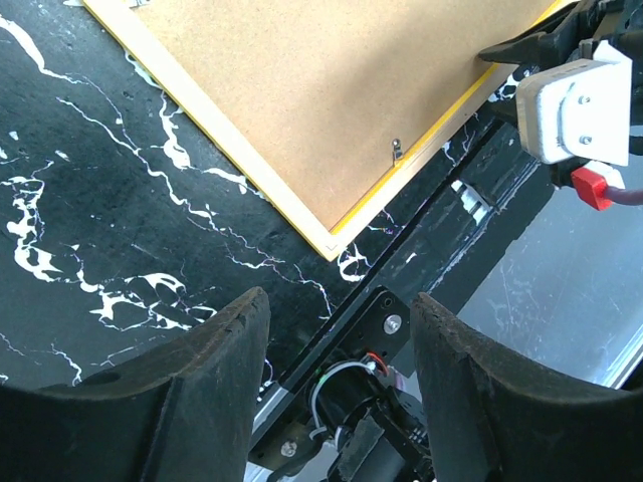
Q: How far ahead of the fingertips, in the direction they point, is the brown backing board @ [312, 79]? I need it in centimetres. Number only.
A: 19.5
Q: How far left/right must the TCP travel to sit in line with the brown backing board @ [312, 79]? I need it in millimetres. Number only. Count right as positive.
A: -19
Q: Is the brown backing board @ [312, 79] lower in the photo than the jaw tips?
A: no
